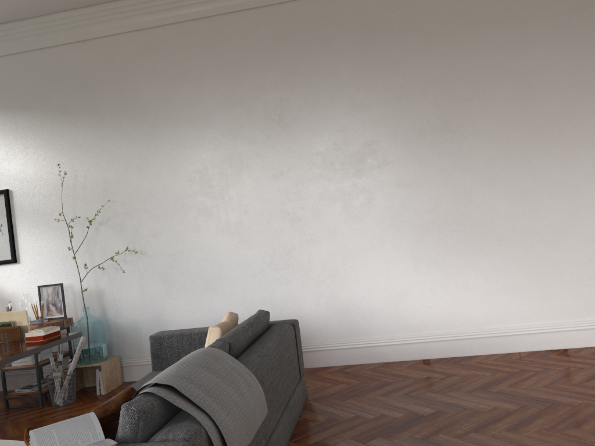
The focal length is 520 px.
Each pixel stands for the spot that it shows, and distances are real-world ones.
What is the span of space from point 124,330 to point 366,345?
8.38 ft

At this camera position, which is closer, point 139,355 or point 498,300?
point 498,300

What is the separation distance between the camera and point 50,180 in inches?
220

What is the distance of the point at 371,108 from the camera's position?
16.5 feet

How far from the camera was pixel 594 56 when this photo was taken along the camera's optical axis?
470cm

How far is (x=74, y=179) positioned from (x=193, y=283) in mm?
1727

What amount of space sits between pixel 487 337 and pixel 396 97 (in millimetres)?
2457

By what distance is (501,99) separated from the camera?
190 inches

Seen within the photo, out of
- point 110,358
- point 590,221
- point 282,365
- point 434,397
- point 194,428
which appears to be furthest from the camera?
point 110,358

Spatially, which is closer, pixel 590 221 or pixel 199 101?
pixel 590 221

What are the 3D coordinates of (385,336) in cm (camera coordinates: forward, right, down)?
(504, 86, 100)

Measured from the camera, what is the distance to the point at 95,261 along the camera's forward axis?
18.1ft

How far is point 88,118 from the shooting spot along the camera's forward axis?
5.50 m

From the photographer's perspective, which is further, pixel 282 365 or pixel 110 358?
pixel 110 358

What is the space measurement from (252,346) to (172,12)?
3732 mm

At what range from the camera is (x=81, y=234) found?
5.53 metres

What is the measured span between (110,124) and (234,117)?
1.35m

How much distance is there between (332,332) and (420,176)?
176 cm

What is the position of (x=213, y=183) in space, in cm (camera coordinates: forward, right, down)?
(529, -86, -52)

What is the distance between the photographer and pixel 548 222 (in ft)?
15.7

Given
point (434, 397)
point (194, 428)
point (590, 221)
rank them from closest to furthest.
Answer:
point (194, 428) < point (434, 397) < point (590, 221)

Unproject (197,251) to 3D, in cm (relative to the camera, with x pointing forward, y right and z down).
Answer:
(533, -103, 18)

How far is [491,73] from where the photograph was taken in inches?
191
